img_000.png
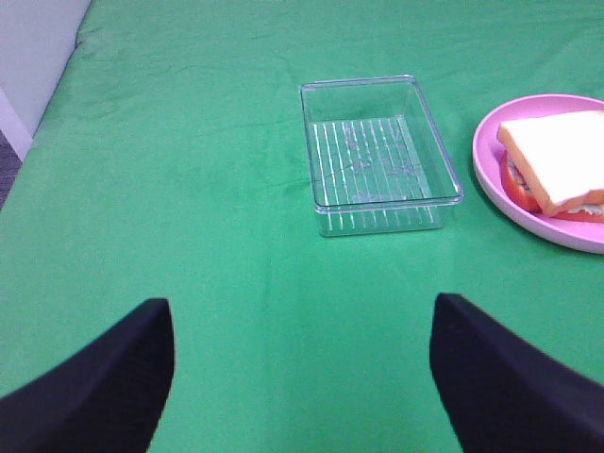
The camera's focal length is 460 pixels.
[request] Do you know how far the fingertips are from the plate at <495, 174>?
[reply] 42.1 centimeters from the fingertips.
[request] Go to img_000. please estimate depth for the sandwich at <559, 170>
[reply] 42.9 centimeters from the camera.
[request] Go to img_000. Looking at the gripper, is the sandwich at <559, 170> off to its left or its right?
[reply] Right, no doubt.
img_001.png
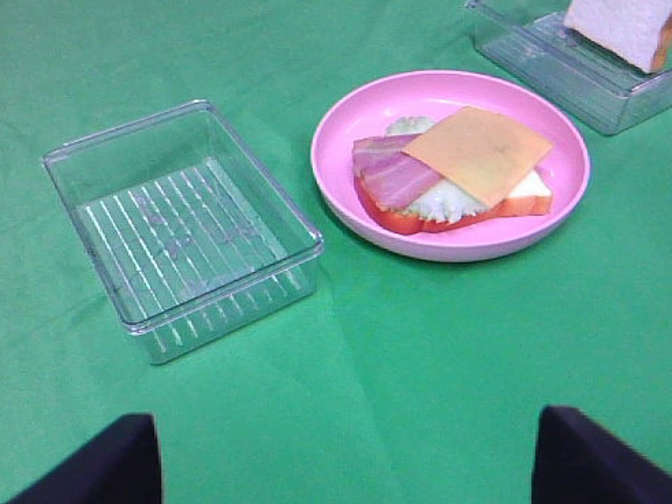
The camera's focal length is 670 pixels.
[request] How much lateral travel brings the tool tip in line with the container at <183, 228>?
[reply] Something like 11.6 centimeters left.
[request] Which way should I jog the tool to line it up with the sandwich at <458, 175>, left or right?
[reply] Confirmed: right.
